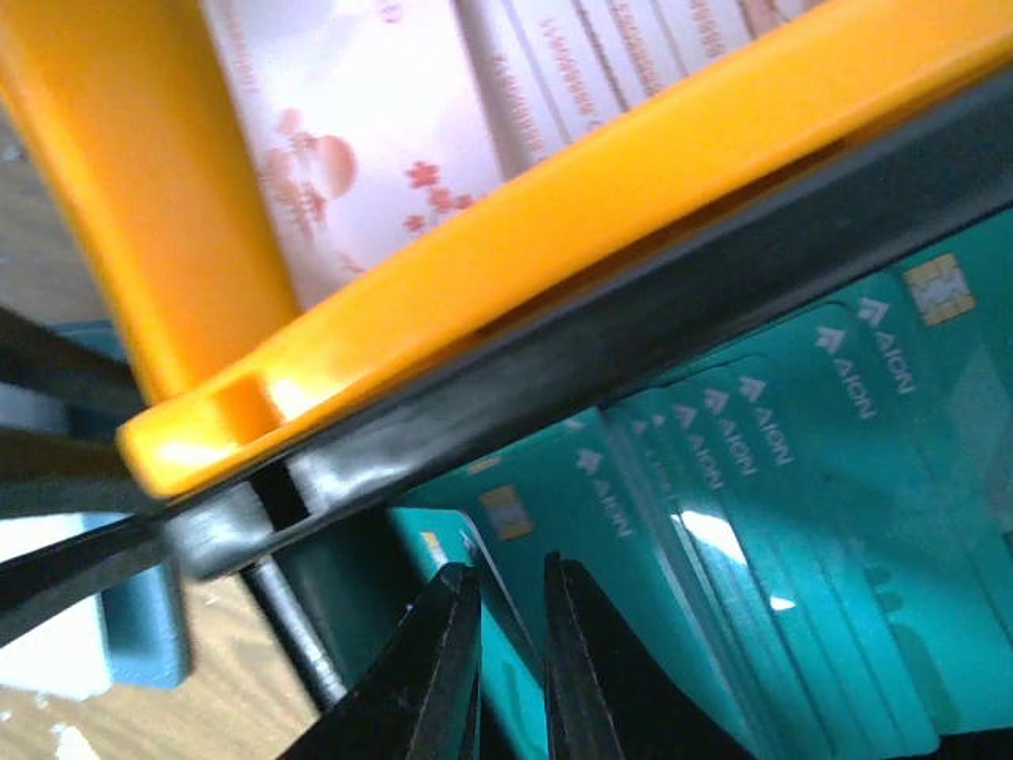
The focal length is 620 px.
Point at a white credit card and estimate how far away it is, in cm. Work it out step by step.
Location: (529, 133)
Opposite edges: (483, 88), (539, 71)
Apparent size = √((539 - 483)² + (88 - 71)²) = 59 px
Real size ≈ 1.1 cm
Distance from the camera = focal length × real size / apparent size = 620 × 1.1 / 59 = 11.6 cm
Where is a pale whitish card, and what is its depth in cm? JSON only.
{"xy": [356, 94], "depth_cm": 12.3}
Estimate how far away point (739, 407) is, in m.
0.111
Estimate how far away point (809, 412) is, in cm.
10.9
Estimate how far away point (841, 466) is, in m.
0.110
